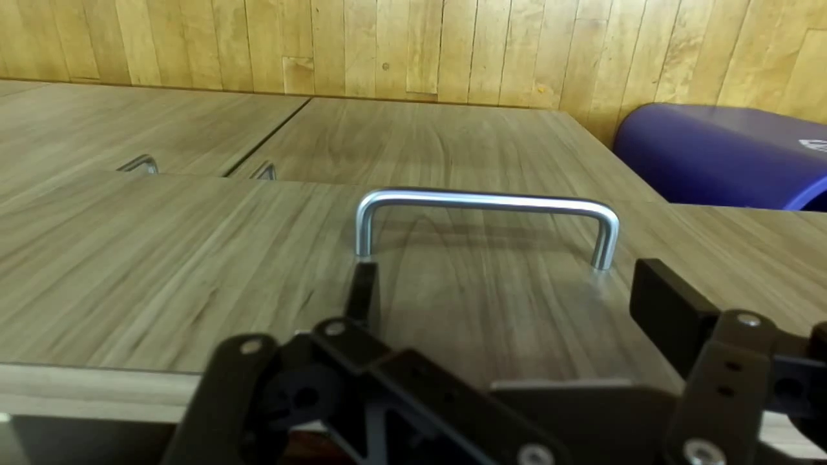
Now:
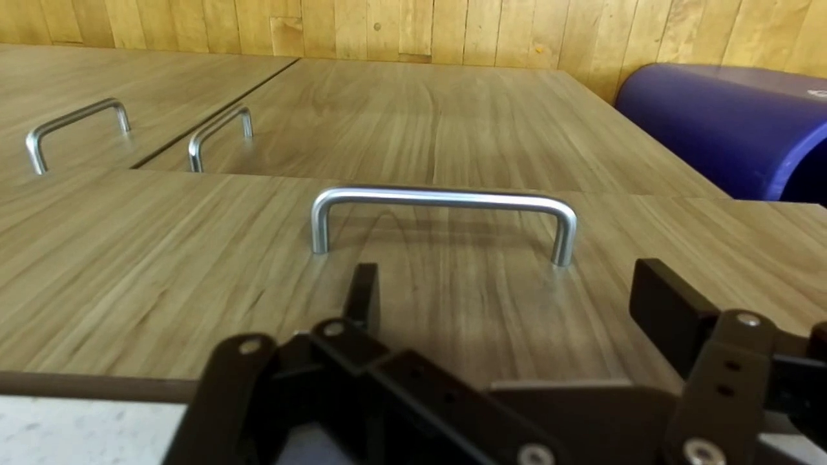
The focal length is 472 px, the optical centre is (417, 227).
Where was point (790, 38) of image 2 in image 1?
[781, 80]
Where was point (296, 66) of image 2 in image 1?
[308, 107]
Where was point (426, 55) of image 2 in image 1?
[433, 93]
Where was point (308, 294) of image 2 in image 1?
hidden
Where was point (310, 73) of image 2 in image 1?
[323, 116]
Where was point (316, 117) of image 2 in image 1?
[333, 167]
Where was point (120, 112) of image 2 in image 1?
[151, 167]
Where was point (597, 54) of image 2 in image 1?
[596, 94]
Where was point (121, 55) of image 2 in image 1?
[139, 96]
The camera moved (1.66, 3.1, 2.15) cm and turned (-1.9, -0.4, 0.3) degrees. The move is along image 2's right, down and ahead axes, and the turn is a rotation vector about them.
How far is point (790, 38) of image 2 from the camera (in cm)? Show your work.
In image 1: (781, 80)
Lens distortion: small
Without the rotation = (781, 80) rotated by (1.9, 0.4, -0.3) degrees = (790, 60)
Parallax in y = 60 − 38 = 22 px
Pixels from centre = 60 − 227 = -167 px
Depth = (focal length × move down − pixels from centre × move ahead) ÷ parallax = (472 × 3.1 − (-167) × 2.15) ÷ 22 = (1463.2 − (-359.05)) ÷ 22 = 1822.25 ÷ 22 = 82.8 cm
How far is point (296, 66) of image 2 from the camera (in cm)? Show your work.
In image 1: (308, 107)
Lens distortion: small
Without the rotation = (308, 107) rotated by (1.9, 0.4, -0.3) degrees = (310, 91)
Parallax in y = 91 − 66 = 25 px
Pixels from centre = 91 − 227 = -136 px
Depth = (focal length × move down − pixels from centre × move ahead) ÷ parallax = (472 × 3.1 − (-136) × 2.15) ÷ 25 = (1463.2 − (-292.4)) ÷ 25 = 1755.6 ÷ 25 = 70.2 cm
